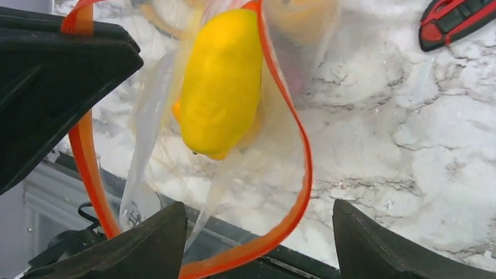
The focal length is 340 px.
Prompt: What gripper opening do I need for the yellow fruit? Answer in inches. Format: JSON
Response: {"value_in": 2.4}

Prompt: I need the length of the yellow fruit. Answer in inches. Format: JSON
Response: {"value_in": 4.6}

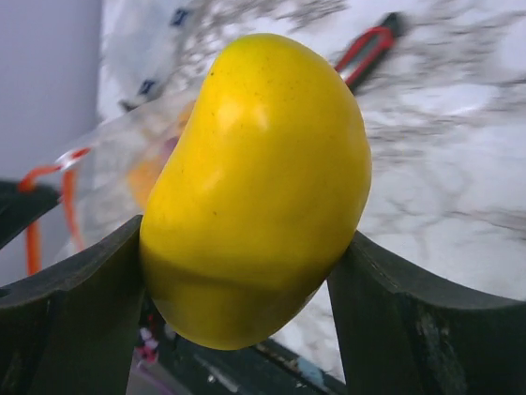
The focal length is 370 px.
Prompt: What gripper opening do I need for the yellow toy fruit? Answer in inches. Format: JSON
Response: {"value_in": 2.2}

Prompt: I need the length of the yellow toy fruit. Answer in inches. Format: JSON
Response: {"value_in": 3.7}

